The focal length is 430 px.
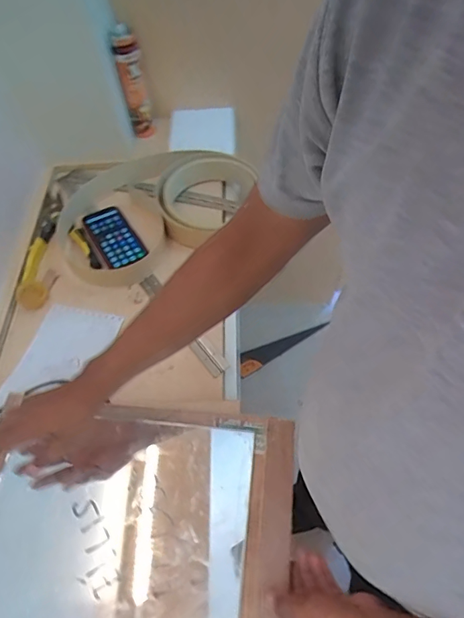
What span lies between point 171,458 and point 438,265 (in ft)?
1.500

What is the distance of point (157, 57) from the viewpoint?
0.878 meters

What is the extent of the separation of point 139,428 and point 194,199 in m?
0.472

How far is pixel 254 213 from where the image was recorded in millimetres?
428

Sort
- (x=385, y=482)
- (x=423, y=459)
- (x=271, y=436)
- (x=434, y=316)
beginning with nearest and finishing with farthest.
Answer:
(x=434, y=316) → (x=423, y=459) → (x=385, y=482) → (x=271, y=436)

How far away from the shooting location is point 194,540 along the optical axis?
1.710 feet

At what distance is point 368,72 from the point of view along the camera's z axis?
0.793ft

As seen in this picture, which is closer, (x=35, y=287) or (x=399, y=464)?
(x=399, y=464)

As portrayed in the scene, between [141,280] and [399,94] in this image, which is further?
[141,280]

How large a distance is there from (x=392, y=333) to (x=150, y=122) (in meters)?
0.824

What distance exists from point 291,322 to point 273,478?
103.0cm

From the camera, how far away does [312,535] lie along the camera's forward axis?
0.513 metres

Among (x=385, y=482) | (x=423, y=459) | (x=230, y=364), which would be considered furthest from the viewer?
(x=230, y=364)

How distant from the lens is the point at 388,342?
264 millimetres

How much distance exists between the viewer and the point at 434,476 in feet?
0.801

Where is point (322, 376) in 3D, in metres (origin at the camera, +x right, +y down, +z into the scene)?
(0.074, 0.055, 0.347)

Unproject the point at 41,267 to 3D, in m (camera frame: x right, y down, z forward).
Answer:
(-0.350, -0.076, 0.783)

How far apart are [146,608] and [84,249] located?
57.6 centimetres

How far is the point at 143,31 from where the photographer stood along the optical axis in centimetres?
80.6

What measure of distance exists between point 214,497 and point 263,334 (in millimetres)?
1006

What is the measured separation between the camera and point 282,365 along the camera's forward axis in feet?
4.851

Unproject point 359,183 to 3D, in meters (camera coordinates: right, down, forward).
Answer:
(0.079, -0.077, 0.263)

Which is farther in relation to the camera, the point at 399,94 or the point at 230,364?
the point at 230,364
